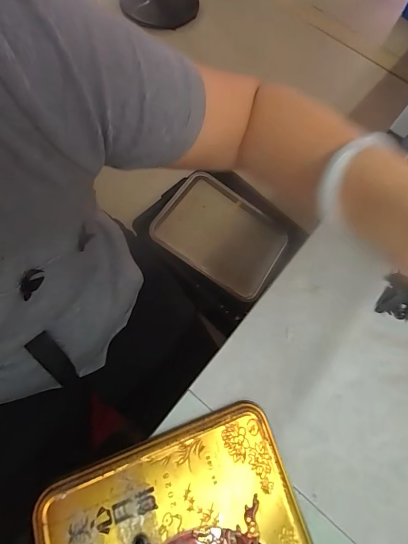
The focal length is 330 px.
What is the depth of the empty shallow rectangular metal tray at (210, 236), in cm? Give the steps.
Edges: (170, 199), (272, 270)
Actual size ≈ 35.6 cm
Apparent size = √((272 - 170)² + (270 - 199)²) = 124 px
Depth = focal length × actual size / apparent size = 330 × 35.6 / 124 = 94.7 cm
